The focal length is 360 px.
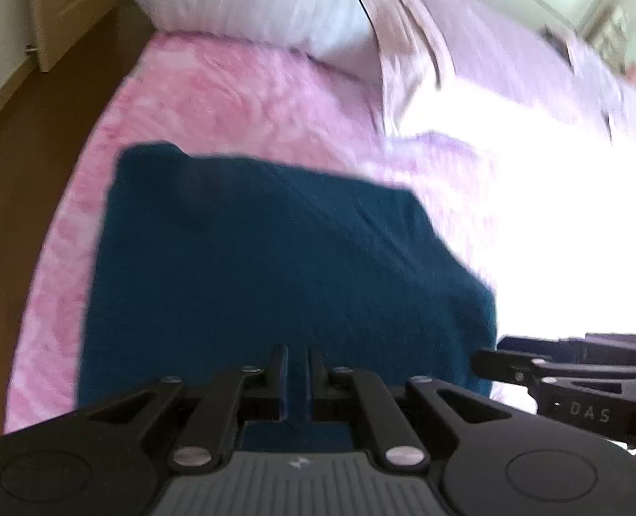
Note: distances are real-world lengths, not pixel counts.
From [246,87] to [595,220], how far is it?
70.7 cm

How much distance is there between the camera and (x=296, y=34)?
0.451m

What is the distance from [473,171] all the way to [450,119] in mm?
88

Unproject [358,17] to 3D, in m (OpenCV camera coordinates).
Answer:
(0.061, -0.346, 0.441)

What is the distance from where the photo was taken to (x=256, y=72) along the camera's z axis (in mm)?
434

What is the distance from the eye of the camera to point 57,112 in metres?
0.953

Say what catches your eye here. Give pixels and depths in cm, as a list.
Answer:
- dark blue cloth [267,266]: 21.7 cm
- pink bed [219,100]: 37.9 cm

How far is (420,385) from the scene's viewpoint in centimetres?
9.1

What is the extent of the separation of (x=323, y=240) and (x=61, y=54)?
1638 millimetres

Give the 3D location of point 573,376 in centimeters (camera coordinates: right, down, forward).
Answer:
(12.1, 5.4, 13.5)

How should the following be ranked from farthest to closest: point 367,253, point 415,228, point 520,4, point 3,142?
point 520,4 → point 3,142 → point 415,228 → point 367,253

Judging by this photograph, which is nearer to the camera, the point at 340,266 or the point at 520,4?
the point at 340,266

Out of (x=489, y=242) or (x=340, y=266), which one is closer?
(x=340, y=266)

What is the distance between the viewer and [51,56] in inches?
40.17

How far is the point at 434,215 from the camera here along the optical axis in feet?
1.350

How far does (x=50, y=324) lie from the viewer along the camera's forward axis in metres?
0.205

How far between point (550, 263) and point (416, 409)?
19.16 inches

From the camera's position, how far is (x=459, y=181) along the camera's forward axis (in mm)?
469
